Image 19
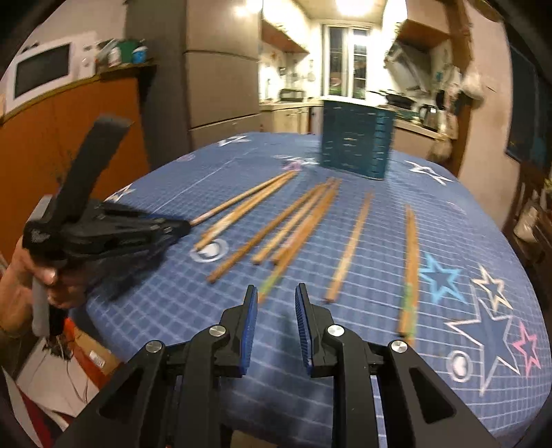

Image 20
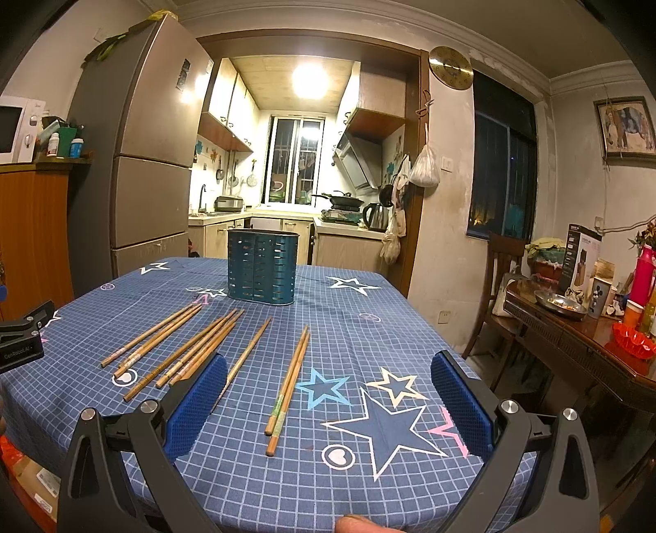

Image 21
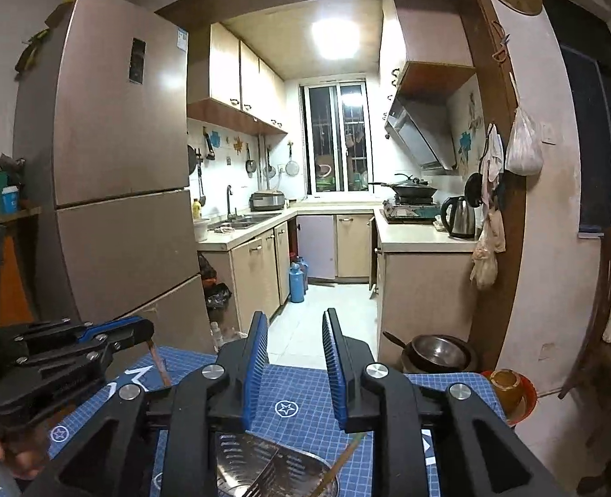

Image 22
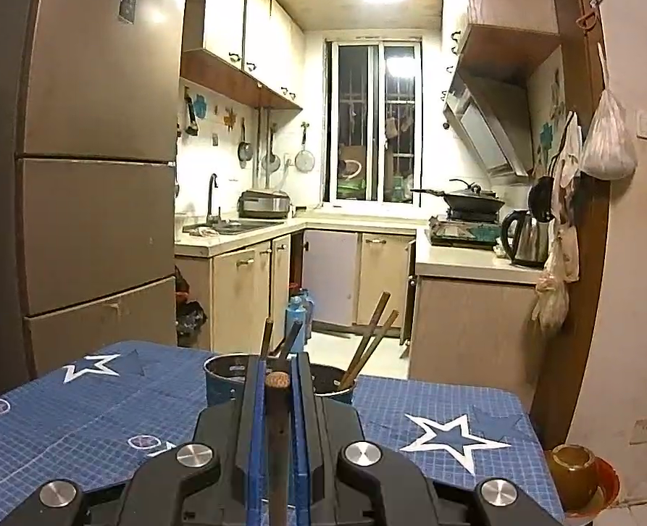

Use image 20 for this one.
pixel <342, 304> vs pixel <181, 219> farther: pixel <181, 219>
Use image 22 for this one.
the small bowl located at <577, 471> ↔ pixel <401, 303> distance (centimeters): 205
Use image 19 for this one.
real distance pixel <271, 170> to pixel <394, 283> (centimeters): 30
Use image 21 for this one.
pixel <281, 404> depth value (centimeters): 45
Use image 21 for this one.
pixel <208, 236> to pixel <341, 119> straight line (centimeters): 225
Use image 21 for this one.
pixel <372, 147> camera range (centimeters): 302
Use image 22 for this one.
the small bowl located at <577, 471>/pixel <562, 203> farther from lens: pixel <562, 203>
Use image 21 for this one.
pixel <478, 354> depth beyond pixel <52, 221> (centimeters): 67
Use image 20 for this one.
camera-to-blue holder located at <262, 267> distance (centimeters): 48
